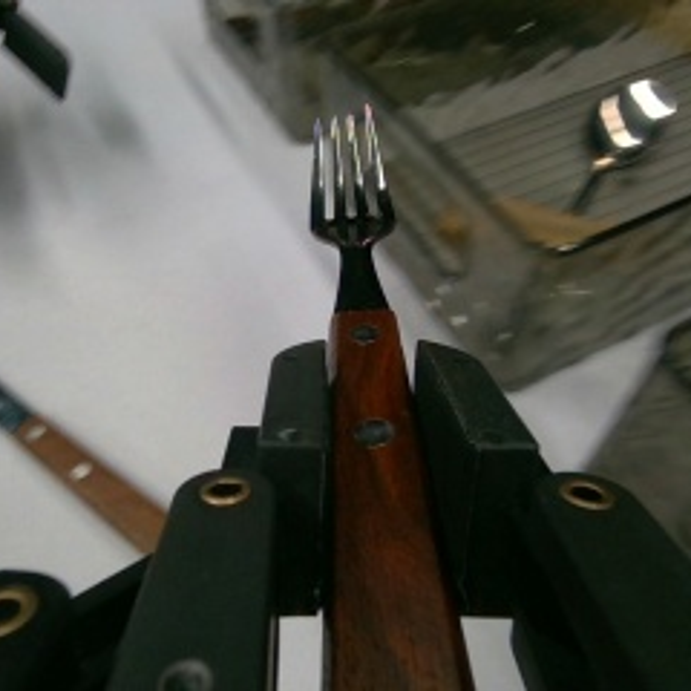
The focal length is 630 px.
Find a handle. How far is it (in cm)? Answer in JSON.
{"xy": [99, 485], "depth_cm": 21.7}
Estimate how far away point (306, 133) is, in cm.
34.2
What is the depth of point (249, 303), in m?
0.28
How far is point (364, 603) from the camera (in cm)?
6.7
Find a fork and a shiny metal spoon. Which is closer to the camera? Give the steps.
Fork: at (395, 640), depth ~ 6.3 cm
Shiny metal spoon: at (631, 113), depth ~ 30.3 cm
Comparison: 6.3 < 30.3
Answer: fork
